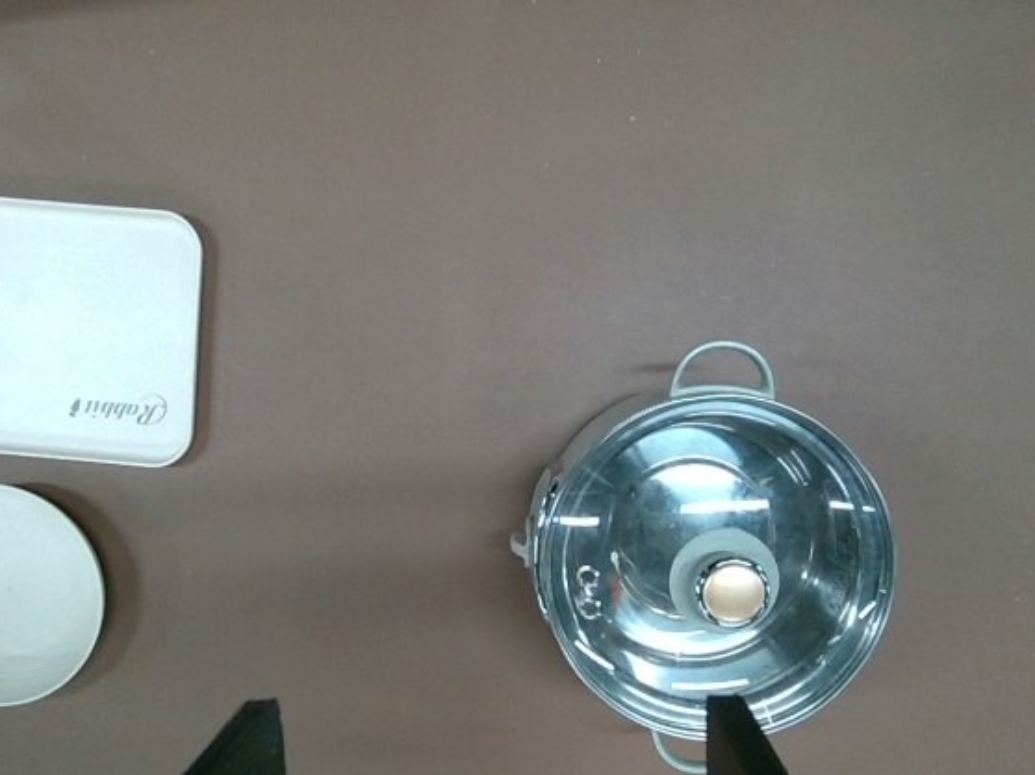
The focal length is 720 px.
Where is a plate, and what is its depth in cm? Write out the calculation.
Location: (25, 584)
Edges: (24, 490), (24, 703)
Size in the image = 703 - 490 = 213 px
True size ≈ 19.4 cm
Depth = focal length · true size / size in the image = 720 · 19.4 / 213 = 65.6 cm
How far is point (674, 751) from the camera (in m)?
0.631
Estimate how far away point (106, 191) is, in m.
0.623
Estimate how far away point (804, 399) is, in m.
0.617
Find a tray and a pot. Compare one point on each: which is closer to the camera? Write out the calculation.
Tray: at (69, 297), depth ≈ 62.8 cm
Pot: at (705, 546), depth ≈ 46.1 cm
Comparison: 46.1 < 62.8
Closer to the camera: pot
